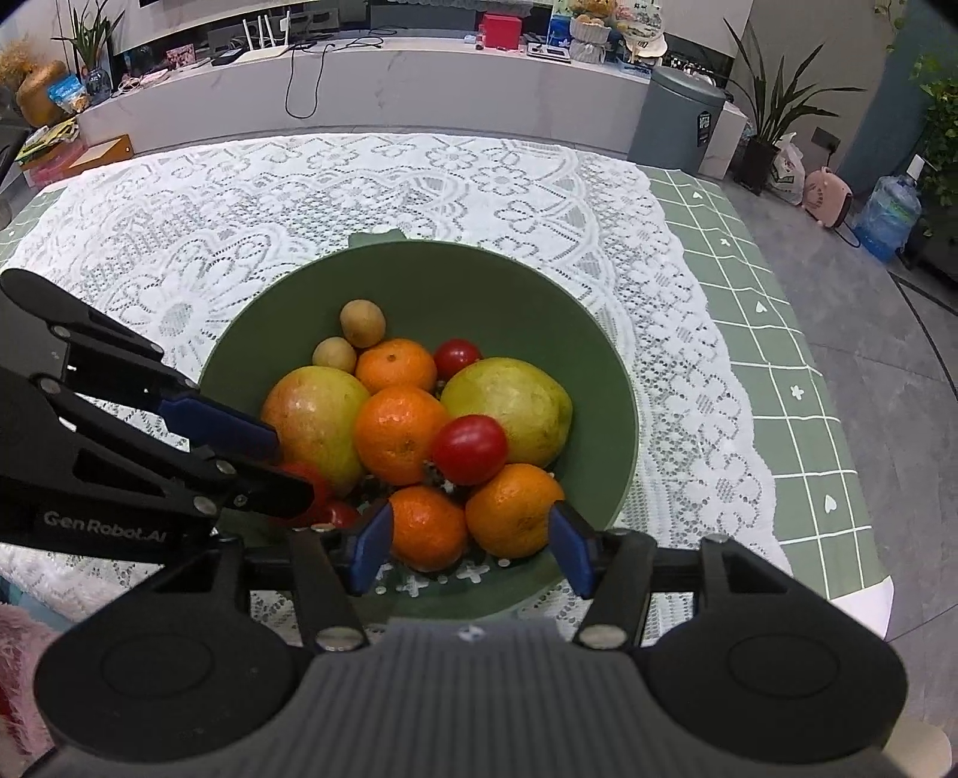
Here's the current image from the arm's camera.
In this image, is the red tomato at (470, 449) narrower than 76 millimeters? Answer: yes
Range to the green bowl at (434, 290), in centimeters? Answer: 25.2 centimeters
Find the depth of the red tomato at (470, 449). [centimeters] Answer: 18.5 centimeters
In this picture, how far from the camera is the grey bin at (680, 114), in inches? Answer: 40.7 inches
